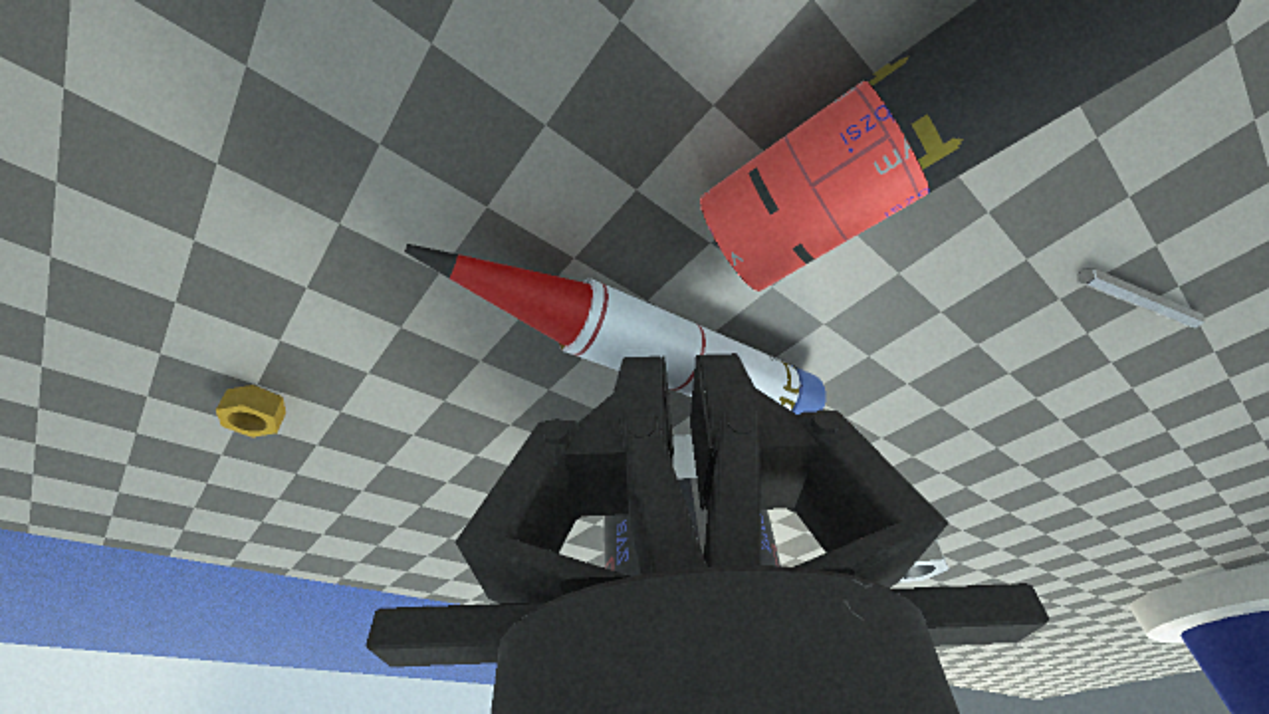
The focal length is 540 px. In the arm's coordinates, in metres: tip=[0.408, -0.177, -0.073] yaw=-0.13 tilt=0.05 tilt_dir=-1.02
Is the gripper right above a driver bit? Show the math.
Driver bit: pixel (1139, 296)
Where the gripper would land: (676, 379)
Offset right in the image ≈ 0.112 m
Offset up in the image ≈ 0.005 m
Image right, in the arm's axes = (cos(yaw), sin(yaw)) = (cos(-0.13), sin(-0.13)) = (0.992, -0.130)
Image up, in the arm's axes = (-sin(yaw), cos(yaw)) = (0.130, 0.992)
Move = offset right × image right + offset up × image up = 0.112 × (0.992, -0.130) + 0.005 × (0.130, 0.992) = (0.112, -0.010) m
New position = tip + move = (0.408, -0.177) + (0.112, -0.010) = (0.520, -0.187) m
Length of the move = √(0.112² + (-0.010)²) = 0.112 m
Lined up (within 0.02 m)? 0.112 ≥ 0.02, so no
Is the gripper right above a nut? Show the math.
Nut: pixel (254, 403)
Where the gripper would land: (676, 379)
Offset right in the image ≈ -0.105 m
Offset up in the image ≈ -0.014 m
Image right, in the arm's axes = (cos(yaw), sin(yaw)) = (cos(-0.13), sin(-0.13)) = (0.992, -0.130)
Image up, in the arm's axes = (-sin(yaw), cos(yaw)) = (0.130, 0.992)
Move = offset right × image right + offset up × image up = -0.105 × (0.992, -0.130) + (-0.014) × (0.130, 0.992) = (-0.106, 0.000) m
New position = tip + move = (0.408, -0.177) + (-0.106, 0.000) = (0.302, -0.177) m
Length of the move = √((-0.106)² + 0.000²) = 0.106 m
Lined up (within 0.02 m)? 0.106 ≥ 0.02, so no
